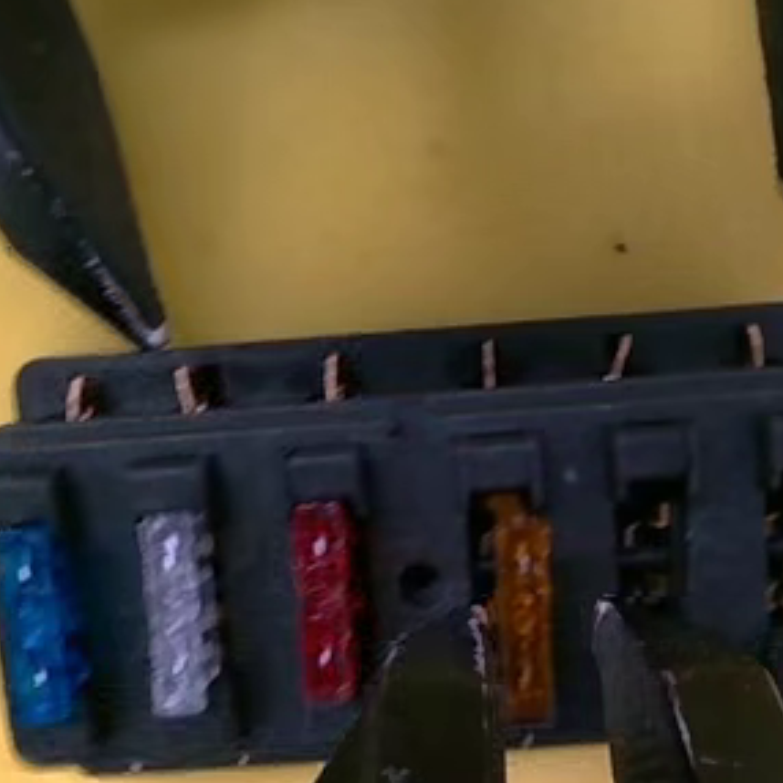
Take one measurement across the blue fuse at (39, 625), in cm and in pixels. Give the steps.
True span ≈ 2.1 cm
Edge pixels: (26, 523), (53, 726)
Apparent span = √((53 − 26)² + (726 − 523)²) = 205 px
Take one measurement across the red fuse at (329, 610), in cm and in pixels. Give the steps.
True span ≈ 2.1 cm
Edge pixels: (321, 503), (337, 705)
Apparent span = √((337 − 321)² + (705 − 503)²) = 203 px
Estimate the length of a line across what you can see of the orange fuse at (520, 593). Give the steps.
True span ≈ 2.3 cm
Edge pixels: (518, 496), (524, 723)
Apparent span = √((524 − 518)² + (723 − 496)²) = 227 px
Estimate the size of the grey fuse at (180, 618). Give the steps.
True span ≈ 2.1 cm
Edge pixels: (172, 513), (189, 715)
Apparent span = √((189 − 172)² + (715 − 513)²) = 203 px
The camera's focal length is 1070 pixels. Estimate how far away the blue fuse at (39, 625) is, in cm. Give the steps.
Depth = focal length × true span ÷ apparent span = 1070 × 2.1 ÷ 205 = 11.0 cm
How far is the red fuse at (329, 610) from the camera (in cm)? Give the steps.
Depth = focal length × true span ÷ apparent span = 1070 × 2.1 ÷ 203 = 11.1 cm
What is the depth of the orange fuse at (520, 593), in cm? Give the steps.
Depth = focal length × true span ÷ apparent span = 1070 × 2.3 ÷ 227 = 10.8 cm
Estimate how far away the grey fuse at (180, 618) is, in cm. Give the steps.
Depth = focal length × true span ÷ apparent span = 1070 × 2.1 ÷ 203 = 11.1 cm
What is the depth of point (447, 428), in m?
0.11
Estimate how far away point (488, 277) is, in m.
0.13
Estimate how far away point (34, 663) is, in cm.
10.8
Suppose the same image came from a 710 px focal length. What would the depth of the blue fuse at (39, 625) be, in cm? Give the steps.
Depth = focal length × true span ÷ apparent span = 710 × 2.1 ÷ 205 = 7.3 cm
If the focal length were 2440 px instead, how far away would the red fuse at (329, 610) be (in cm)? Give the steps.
Depth = focal length × true span ÷ apparent span = 2440 × 2.1 ÷ 203 = 25.2 cm
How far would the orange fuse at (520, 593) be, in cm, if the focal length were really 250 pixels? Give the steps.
Depth = focal length × true span ÷ apparent span = 250 × 2.3 ÷ 227 = 2.5 cm
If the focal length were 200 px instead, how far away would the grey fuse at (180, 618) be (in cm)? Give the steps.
Depth = focal length × true span ÷ apparent span = 200 × 2.1 ÷ 203 = 2.1 cm
